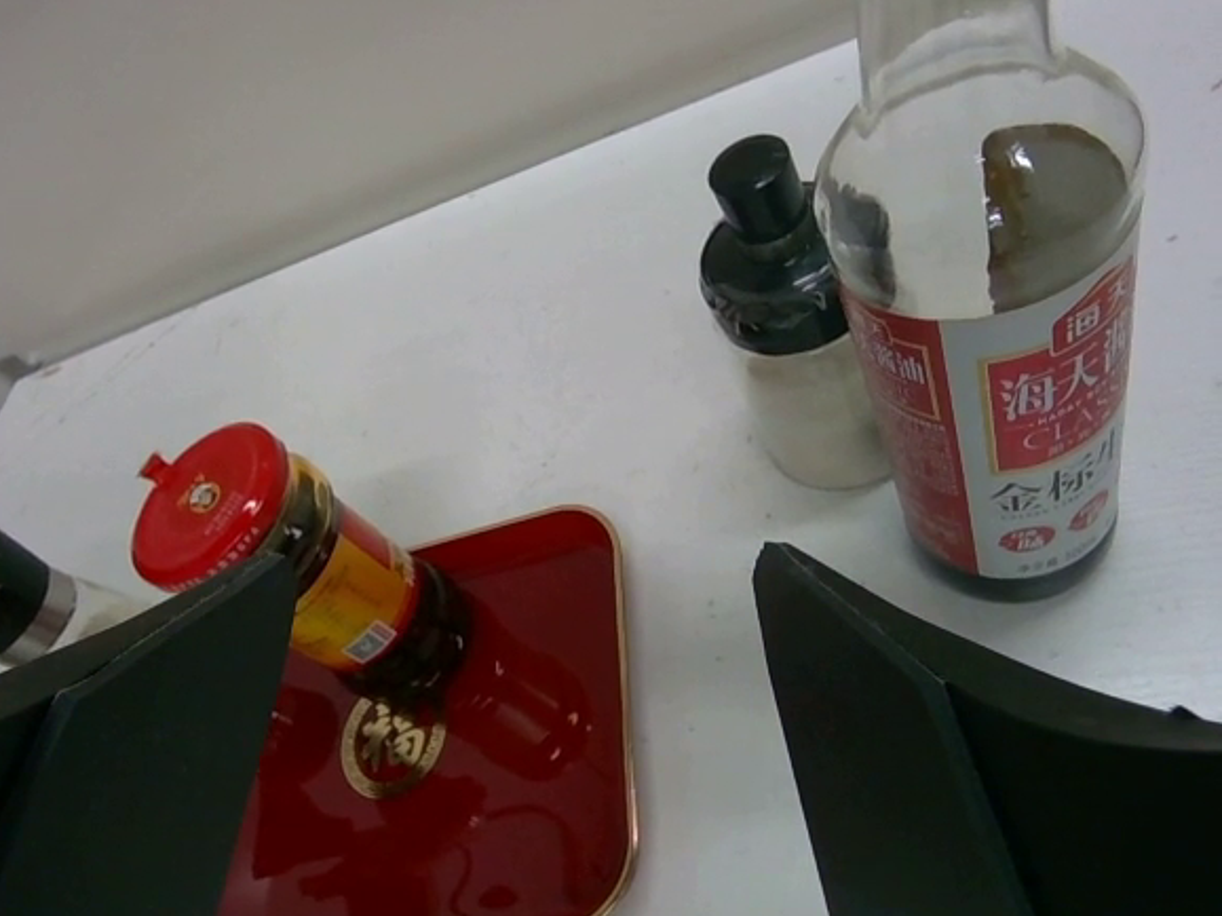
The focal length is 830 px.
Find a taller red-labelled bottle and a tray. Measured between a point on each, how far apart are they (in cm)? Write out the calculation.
Taller red-labelled bottle: at (980, 199), depth ~ 16.3 cm
Tray: at (469, 819), depth ~ 32.7 cm
Difference in the image plane ~ 22.6 cm
Depth difference = 32.7 - 16.3 = 16.4 cm
Straight-line distance = sqrt(difference in the image plane**2 + depth difference**2) = sqrt(22.6**2 + 16.4**2) = 27.9 cm
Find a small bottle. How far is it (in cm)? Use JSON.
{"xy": [769, 283], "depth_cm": 25.9}
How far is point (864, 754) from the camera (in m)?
0.097
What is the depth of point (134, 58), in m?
0.555
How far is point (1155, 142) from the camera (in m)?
0.356
